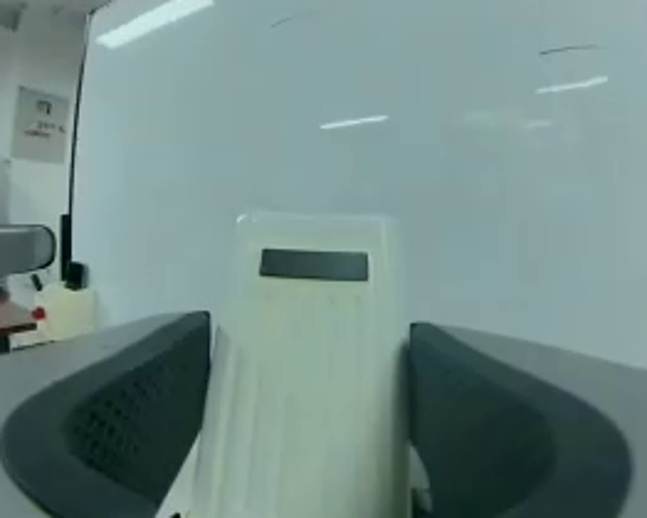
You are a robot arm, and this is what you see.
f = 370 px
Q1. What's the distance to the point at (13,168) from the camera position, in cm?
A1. 211.4 cm, roughly.

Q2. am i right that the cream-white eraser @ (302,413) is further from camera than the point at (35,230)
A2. No

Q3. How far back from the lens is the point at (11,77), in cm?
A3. It's roughly 200.0 cm from the lens.

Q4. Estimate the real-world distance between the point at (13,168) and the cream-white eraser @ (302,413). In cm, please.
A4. Estimated: 298.3 cm.

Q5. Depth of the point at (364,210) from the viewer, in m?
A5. I'd say 0.486 m.

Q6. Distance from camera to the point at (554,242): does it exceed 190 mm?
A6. Yes

